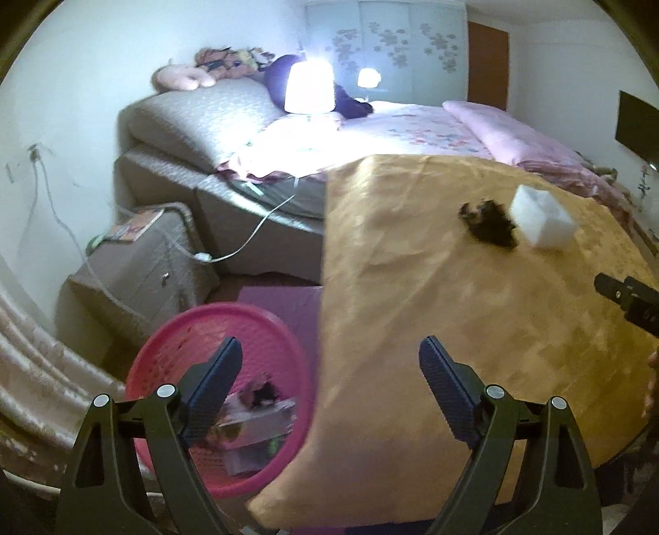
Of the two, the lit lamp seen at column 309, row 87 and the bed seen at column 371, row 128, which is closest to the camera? the lit lamp
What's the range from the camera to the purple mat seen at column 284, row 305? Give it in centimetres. 49.1 cm
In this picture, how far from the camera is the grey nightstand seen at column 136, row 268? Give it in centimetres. 61.0 cm
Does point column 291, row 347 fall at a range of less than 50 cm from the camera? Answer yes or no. yes
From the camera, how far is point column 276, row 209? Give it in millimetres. 841 mm
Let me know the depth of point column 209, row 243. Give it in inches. 37.0 in
